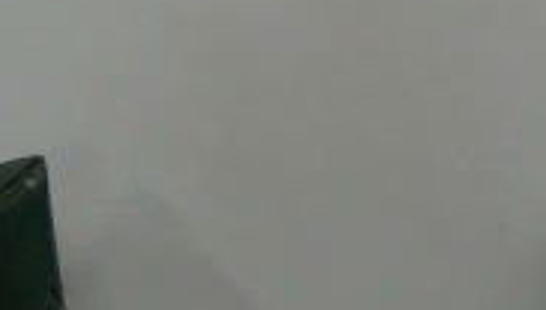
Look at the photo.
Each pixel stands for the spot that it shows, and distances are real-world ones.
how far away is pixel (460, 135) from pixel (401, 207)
about 19 mm
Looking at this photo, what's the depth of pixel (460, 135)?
about 123 mm
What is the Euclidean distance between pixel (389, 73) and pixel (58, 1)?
about 70 mm
